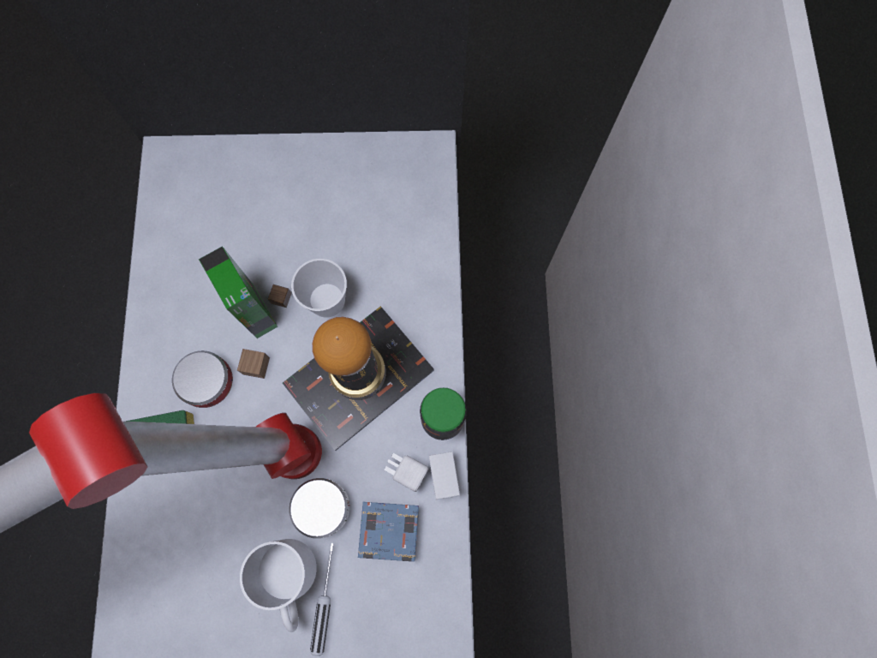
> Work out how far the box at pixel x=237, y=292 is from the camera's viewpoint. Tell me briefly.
I'd estimate 92 cm.
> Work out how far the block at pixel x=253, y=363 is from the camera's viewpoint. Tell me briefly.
I'd estimate 103 cm.
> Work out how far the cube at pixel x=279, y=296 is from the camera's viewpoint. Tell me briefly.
I'd estimate 106 cm.
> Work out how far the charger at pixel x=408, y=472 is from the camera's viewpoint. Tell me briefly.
I'd estimate 98 cm.
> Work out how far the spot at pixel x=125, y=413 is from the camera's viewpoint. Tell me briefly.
I'd estimate 104 cm.
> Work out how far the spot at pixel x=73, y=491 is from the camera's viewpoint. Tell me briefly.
I'd estimate 49 cm.
